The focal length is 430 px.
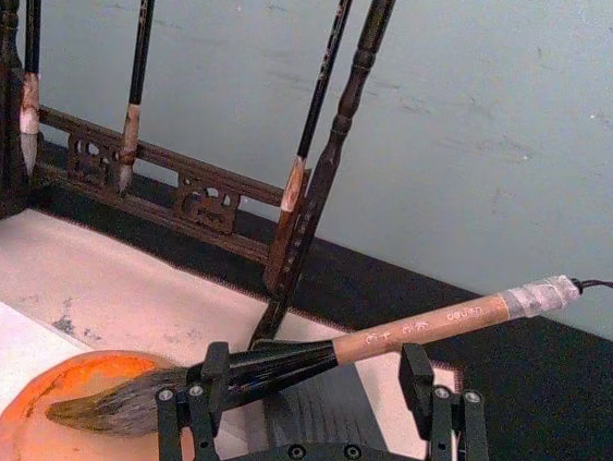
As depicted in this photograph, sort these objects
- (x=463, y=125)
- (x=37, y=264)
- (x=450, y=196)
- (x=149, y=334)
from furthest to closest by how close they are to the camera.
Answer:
(x=450, y=196) → (x=463, y=125) → (x=37, y=264) → (x=149, y=334)

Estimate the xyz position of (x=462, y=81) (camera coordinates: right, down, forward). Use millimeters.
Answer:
(146, -140, 402)

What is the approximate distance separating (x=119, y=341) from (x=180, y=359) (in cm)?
4.1

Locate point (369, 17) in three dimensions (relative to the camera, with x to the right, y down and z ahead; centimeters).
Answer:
(3.6, -12.2, 24.3)

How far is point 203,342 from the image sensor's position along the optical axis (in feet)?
0.973

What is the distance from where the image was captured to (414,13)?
38.9cm

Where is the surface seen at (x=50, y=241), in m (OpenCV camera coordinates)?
(-0.211, 0.009, 0.346)

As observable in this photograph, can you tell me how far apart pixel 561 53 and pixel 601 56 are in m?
0.032

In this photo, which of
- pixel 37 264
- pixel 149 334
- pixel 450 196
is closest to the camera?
pixel 149 334

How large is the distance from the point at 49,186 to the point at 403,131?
0.354 meters

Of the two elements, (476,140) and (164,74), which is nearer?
(476,140)

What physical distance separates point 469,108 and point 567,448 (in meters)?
0.290

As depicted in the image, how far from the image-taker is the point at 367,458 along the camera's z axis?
0.317 feet

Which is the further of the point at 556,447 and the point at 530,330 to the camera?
the point at 530,330

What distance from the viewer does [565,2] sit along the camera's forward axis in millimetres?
360

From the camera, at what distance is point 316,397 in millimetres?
218

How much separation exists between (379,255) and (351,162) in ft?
0.361

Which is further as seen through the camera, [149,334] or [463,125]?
[463,125]

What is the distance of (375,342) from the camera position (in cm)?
20.0

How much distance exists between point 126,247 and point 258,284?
11.8cm

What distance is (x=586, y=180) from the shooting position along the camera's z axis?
0.410 m

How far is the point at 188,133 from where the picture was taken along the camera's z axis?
48.3 cm

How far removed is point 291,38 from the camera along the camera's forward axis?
42.1 cm
